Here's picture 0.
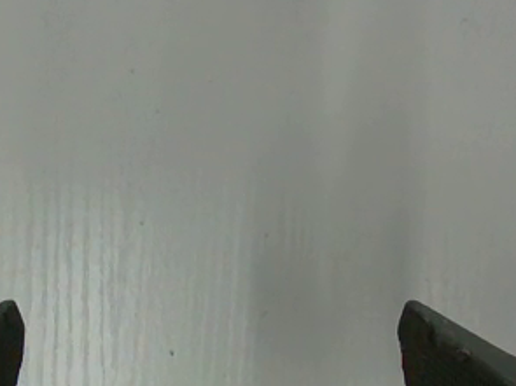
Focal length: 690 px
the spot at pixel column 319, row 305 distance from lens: 0.249 metres
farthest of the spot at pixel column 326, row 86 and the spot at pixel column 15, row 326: the spot at pixel column 326, row 86
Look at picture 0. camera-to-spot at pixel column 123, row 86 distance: 0.259 metres
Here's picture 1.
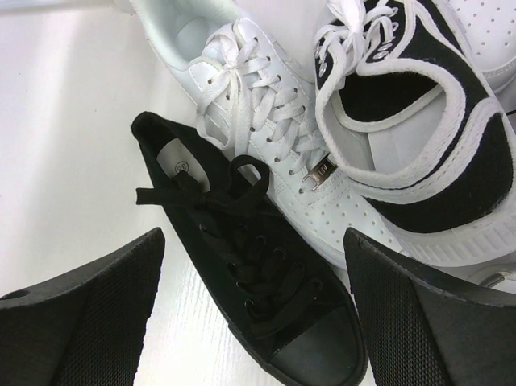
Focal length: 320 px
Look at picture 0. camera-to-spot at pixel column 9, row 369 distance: 0.134 metres
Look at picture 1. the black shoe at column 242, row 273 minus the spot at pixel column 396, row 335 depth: 0.129 metres
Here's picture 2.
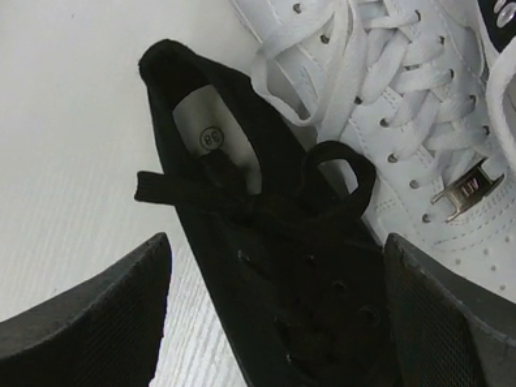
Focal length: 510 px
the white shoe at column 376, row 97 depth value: 0.181 metres
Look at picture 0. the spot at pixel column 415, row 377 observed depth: 0.137 metres
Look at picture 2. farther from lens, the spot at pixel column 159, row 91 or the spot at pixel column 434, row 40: the spot at pixel column 159, row 91
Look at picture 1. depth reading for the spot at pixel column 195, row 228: 0.230 metres
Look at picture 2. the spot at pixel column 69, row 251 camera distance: 0.294 metres
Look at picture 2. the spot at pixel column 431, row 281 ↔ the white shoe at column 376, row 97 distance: 0.094 metres
